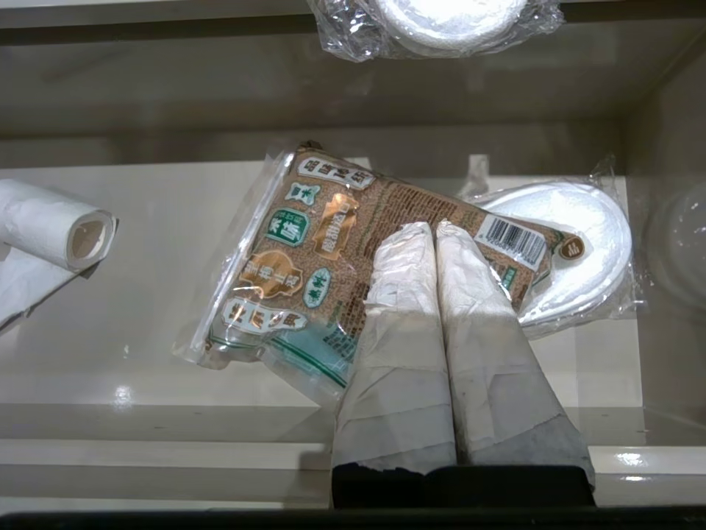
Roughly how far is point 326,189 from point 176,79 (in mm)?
147

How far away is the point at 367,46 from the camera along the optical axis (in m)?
0.22

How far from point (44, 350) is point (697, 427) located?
540 millimetres

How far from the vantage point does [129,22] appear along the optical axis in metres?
0.33

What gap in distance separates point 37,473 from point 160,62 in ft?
0.92

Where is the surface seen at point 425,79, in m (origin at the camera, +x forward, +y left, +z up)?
(0.358, -0.055, 0.141)

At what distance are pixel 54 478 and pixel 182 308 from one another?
0.660 ft

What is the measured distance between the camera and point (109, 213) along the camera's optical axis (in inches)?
17.95

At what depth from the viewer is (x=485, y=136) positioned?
41.5cm

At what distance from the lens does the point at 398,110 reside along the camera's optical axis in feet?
1.33

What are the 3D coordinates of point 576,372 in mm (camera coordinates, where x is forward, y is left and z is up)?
(377, -185, -88)

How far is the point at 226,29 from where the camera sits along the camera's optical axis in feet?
1.07

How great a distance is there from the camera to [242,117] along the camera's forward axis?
0.43 meters

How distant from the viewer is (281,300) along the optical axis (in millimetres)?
356

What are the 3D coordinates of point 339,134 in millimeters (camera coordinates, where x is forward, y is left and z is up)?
(438, 12, 119)

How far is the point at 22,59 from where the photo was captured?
1.218 feet

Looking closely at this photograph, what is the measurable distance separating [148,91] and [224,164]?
86 millimetres

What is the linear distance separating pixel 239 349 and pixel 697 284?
323 millimetres

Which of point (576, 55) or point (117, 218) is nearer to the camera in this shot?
point (576, 55)
